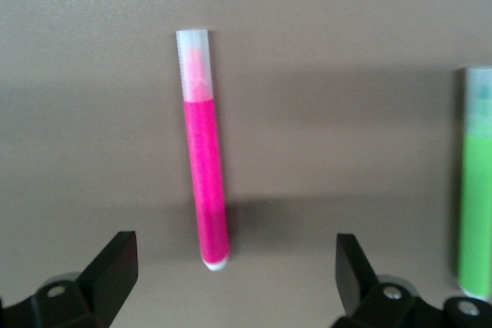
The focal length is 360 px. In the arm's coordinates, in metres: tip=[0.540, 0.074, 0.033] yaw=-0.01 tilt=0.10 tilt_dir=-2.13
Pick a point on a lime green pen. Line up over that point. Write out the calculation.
Lime green pen: pixel (484, 84)
Spot straight below the gripper: (248, 204)
Gap right in the image ≈ 0.121 m
Gap up in the image ≈ 0.068 m
Image right, in the arm's axes = (cos(yaw), sin(yaw)) = (cos(-0.01), sin(-0.01)) = (1.000, -0.010)
Image up, in the arm's axes = (-sin(yaw), cos(yaw)) = (0.010, 1.000)
Move = gap right × image right + gap up × image up = 0.121 × (1.000, -0.010) + 0.068 × (0.010, 1.000) = (0.122, 0.067) m
Target = tip + move = (0.540, 0.074) + (0.122, 0.067) = (0.662, 0.141) m
Length of the move = √(0.122² + 0.067²) = 0.139 m
Lined up to begin with (within 0.02 m)? 0.139 ≥ 0.02, so no
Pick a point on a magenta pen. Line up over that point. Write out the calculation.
Magenta pen: pixel (192, 41)
Spot straight below the gripper: (248, 204)
Gap right in the image ≈ -0.025 m
Gap up in the image ≈ 0.091 m
Image right, in the arm's axes = (cos(yaw), sin(yaw)) = (cos(-0.01), sin(-0.01)) = (1.000, -0.010)
Image up, in the arm's axes = (-sin(yaw), cos(yaw)) = (0.010, 1.000)
Move = gap right × image right + gap up × image up = -0.025 × (1.000, -0.010) + 0.091 × (0.010, 1.000) = (-0.024, 0.091) m
Target = tip + move = (0.540, 0.074) + (-0.024, 0.091) = (0.516, 0.165) m
Length of the move = √((-0.024)² + 0.091²) = 0.094 m
Lined up to begin with (within 0.02 m)? 0.094 ≥ 0.02, so no
